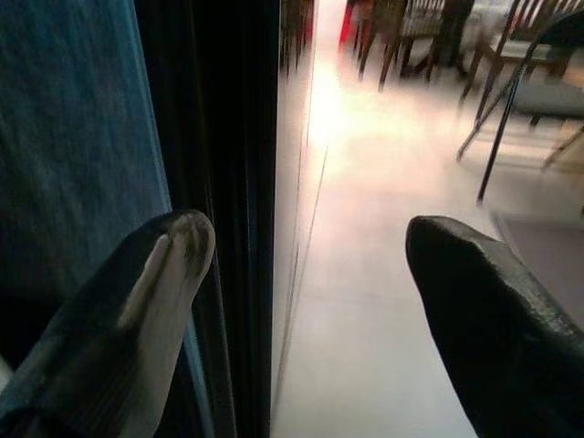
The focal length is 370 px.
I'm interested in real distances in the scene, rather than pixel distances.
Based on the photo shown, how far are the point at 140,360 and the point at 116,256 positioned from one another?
21 millimetres

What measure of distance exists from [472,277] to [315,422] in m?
0.84

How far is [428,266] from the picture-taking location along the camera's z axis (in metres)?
0.09

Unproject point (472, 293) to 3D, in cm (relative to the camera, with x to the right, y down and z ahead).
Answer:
(3.5, 1.5, 7.1)

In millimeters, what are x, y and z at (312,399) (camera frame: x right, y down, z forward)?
(48, 413, 829)

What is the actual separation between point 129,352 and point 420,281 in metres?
0.07

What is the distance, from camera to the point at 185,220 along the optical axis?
86 mm

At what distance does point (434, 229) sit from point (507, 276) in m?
0.02

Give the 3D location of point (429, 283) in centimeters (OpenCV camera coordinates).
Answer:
(3.3, 1.6, 8.8)

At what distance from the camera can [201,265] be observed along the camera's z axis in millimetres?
96

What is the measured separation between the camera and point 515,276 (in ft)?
0.21

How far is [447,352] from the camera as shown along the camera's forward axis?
0.08m

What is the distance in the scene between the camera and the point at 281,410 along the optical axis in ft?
2.66

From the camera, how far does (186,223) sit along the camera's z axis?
0.281 ft

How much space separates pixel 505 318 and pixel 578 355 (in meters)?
0.01

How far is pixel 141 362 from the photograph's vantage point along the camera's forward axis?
6.0 cm

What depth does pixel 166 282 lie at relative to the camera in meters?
0.07
